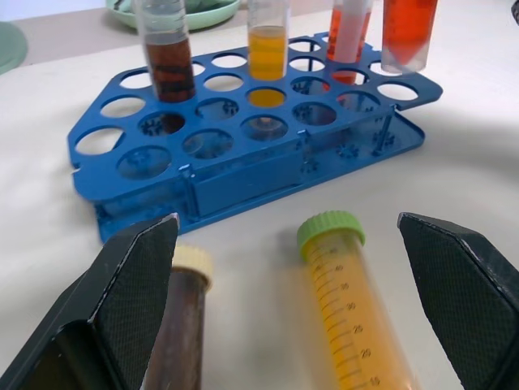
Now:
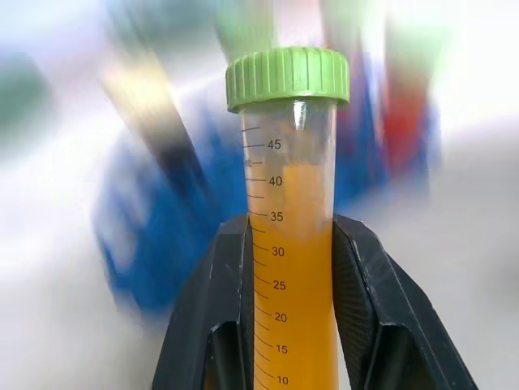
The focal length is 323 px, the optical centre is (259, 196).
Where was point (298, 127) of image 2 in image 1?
moved
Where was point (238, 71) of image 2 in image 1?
moved
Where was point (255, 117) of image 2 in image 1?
moved
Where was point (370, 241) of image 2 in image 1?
on the gripper
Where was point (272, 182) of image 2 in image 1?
moved
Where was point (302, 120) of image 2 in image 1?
moved
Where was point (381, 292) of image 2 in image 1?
on the gripper
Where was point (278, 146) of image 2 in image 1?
moved
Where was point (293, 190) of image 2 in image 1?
moved
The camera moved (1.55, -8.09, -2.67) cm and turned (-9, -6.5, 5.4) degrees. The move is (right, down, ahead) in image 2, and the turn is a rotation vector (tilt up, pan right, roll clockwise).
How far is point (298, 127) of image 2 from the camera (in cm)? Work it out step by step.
Same point in image 1: it moved, so can't triangulate
Depth by eye: about 8.0 cm
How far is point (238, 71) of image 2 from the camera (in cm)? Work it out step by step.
Same point in image 1: it moved, so can't triangulate
Depth by eye: about 8.0 cm
